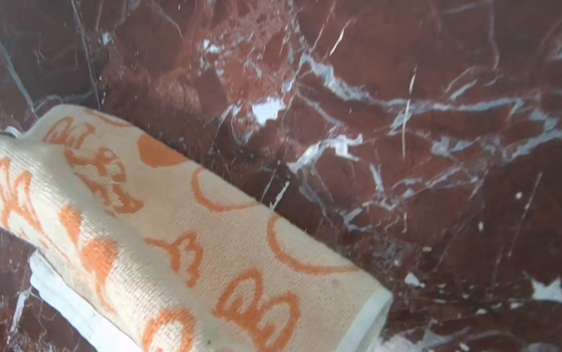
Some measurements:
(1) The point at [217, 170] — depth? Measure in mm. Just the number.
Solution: 209
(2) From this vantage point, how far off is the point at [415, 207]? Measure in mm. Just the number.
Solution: 161
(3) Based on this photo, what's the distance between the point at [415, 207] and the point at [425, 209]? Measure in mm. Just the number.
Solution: 5
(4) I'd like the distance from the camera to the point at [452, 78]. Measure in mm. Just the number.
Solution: 167
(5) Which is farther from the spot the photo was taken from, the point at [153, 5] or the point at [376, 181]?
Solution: point at [153, 5]
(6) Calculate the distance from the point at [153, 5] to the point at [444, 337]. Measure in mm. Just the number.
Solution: 283
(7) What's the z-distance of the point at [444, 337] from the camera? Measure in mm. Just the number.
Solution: 145
